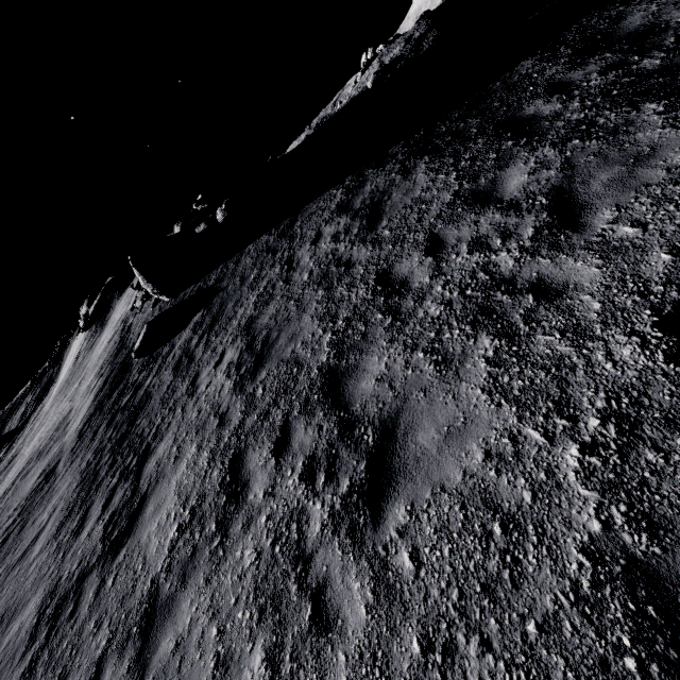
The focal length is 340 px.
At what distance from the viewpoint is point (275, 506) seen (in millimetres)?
4562

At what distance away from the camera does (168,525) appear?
5805 mm

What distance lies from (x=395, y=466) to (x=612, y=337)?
2.46m

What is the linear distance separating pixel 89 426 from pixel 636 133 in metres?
16.8

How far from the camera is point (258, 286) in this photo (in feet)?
32.7

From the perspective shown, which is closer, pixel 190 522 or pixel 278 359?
pixel 190 522

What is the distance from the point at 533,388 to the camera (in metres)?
3.32

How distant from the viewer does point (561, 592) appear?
7.63 feet

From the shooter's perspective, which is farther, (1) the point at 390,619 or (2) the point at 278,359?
(2) the point at 278,359

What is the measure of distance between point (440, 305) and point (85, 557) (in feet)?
28.5

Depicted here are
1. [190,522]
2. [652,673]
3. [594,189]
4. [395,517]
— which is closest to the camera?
[652,673]

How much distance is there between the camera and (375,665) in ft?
8.97

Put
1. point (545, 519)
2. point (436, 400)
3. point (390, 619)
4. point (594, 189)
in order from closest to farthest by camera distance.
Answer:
1. point (545, 519)
2. point (390, 619)
3. point (436, 400)
4. point (594, 189)

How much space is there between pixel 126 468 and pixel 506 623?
912cm

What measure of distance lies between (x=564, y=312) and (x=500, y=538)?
234 centimetres

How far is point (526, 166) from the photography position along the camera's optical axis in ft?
18.4

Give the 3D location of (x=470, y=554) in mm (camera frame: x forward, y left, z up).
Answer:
(2799, -1071, -1762)

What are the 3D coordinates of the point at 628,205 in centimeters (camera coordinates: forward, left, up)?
(388, -329, 153)

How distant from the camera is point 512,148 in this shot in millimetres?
6125

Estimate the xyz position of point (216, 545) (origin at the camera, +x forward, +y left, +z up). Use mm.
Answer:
(4805, 1749, -2905)

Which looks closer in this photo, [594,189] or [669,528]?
[669,528]

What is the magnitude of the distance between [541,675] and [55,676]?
7.21 m

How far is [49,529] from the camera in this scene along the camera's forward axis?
9.34 m
